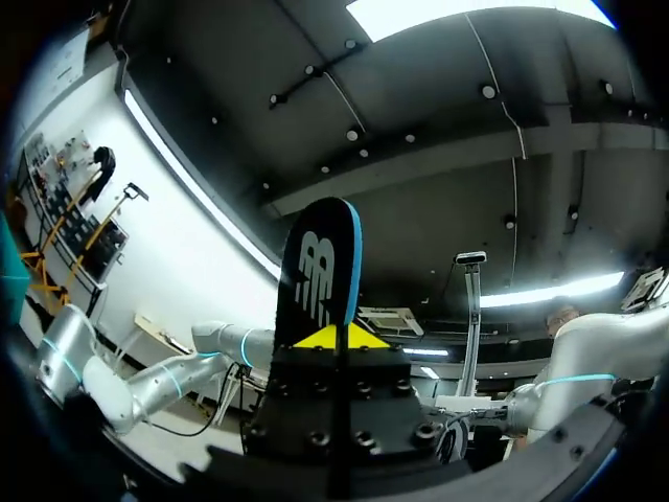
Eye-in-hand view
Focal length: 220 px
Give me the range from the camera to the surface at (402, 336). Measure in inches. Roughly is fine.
166 inches
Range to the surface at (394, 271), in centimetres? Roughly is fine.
352 centimetres
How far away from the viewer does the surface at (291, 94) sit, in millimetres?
1889 millimetres
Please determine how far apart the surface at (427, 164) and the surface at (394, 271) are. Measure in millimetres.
2127 millimetres
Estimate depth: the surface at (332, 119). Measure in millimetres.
2001 millimetres
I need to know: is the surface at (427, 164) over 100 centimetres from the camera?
Yes
